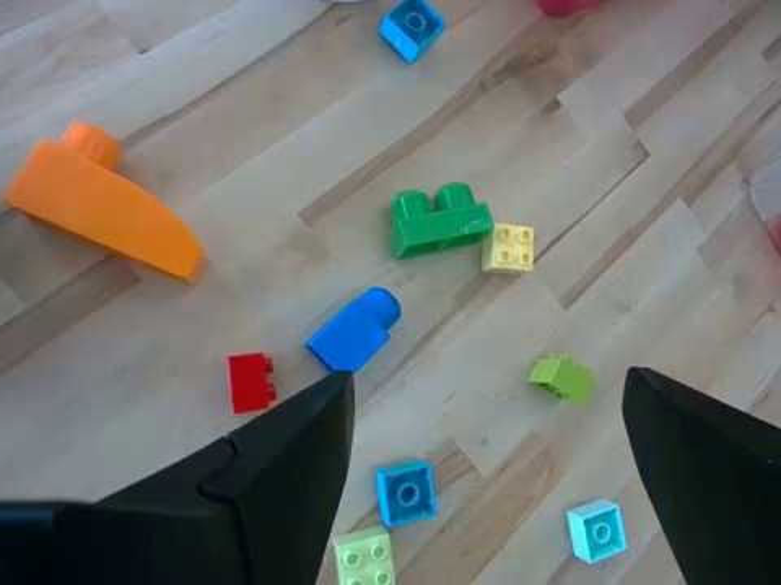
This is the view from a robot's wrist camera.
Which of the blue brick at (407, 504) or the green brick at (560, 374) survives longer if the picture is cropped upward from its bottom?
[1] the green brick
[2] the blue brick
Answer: [1]
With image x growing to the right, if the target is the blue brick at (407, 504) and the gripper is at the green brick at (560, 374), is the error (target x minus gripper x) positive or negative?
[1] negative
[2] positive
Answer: [1]
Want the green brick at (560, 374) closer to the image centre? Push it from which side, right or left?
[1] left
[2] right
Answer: [2]
